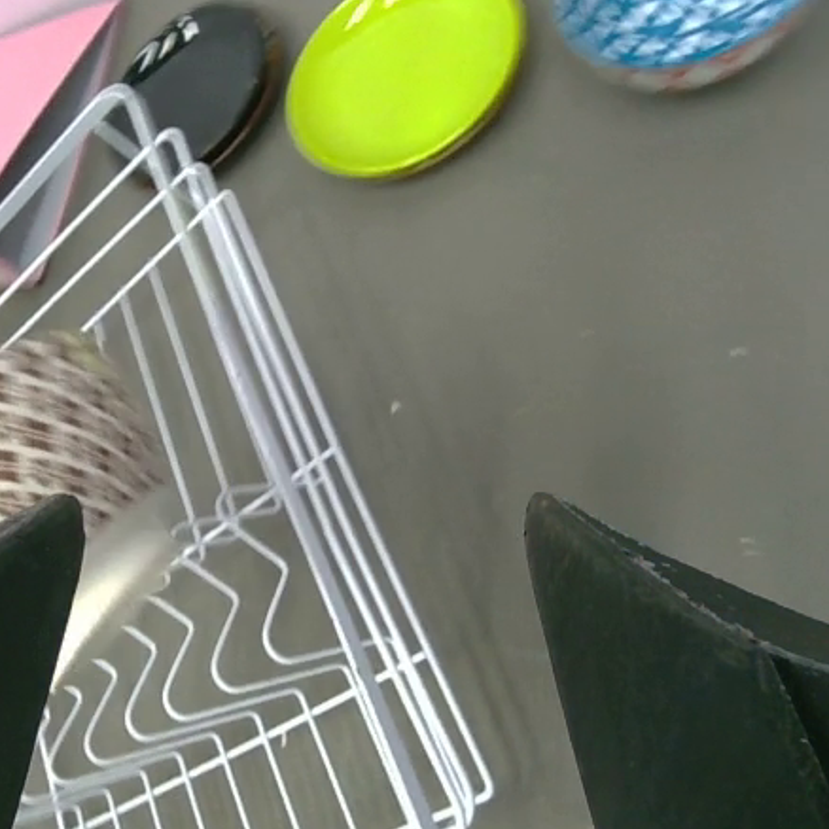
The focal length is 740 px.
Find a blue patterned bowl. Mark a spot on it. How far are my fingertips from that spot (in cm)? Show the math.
Where the fingertips would meet: at (303, 508), depth ≈ 14.9 cm
Blue patterned bowl: at (669, 17), depth ≈ 37.4 cm
Forward = object depth − fingertip depth = 37.4 − 14.9 = 22.5 cm
Right of the fingertips ≈ 18.1 cm
Down from the fingertips ≈ -21.9 cm
Straight-line distance = √(forward² + right² + down²) = √(22.5² + 18.1² + (-21.9)²) = 36.2 cm
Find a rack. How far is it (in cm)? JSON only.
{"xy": [273, 712], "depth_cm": 39.7}
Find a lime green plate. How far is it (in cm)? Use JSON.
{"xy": [411, 61], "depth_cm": 46.5}
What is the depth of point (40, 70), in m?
0.65
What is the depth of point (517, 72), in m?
0.43
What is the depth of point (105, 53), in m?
0.66
